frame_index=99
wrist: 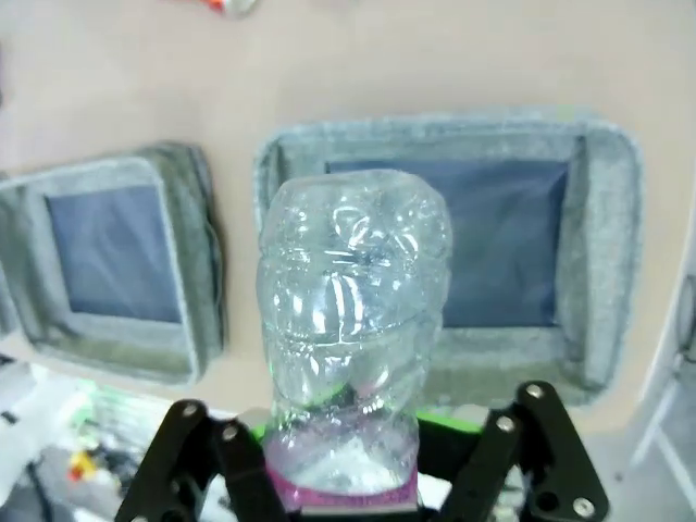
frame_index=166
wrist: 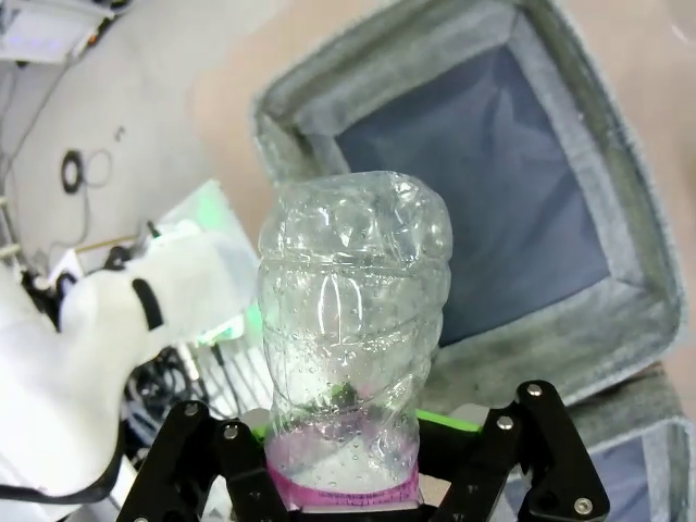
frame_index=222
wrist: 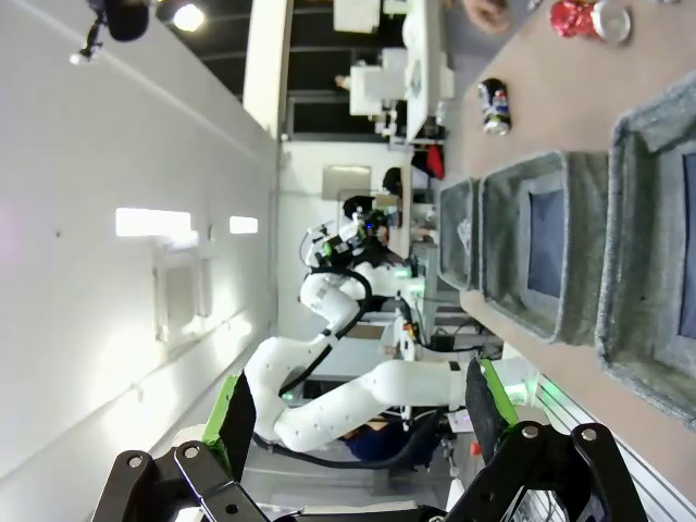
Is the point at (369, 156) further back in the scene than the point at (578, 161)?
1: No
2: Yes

2

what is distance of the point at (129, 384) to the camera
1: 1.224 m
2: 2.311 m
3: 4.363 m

2

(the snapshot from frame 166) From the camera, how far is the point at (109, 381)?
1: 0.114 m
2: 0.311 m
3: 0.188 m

2

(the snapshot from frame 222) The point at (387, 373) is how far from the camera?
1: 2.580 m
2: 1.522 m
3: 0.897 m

3

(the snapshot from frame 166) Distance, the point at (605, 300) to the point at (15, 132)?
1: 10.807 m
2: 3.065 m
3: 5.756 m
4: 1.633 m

2

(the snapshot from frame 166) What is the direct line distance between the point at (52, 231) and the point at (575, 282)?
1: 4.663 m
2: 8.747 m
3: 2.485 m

3

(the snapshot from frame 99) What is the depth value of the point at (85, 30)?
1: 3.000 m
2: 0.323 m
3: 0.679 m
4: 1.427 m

2

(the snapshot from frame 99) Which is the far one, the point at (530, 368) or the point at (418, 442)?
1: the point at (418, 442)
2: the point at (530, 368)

2

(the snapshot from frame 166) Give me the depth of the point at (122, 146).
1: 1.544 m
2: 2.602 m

1

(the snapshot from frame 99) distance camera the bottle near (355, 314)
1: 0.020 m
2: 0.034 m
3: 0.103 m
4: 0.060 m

3

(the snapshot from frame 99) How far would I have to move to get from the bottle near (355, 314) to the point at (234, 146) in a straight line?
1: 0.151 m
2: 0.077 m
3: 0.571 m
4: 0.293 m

4

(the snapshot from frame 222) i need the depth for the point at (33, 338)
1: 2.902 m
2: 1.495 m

2

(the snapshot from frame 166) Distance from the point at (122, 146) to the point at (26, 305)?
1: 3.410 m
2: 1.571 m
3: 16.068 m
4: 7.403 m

2

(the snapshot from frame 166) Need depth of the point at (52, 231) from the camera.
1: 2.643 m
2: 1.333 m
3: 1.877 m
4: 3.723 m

3

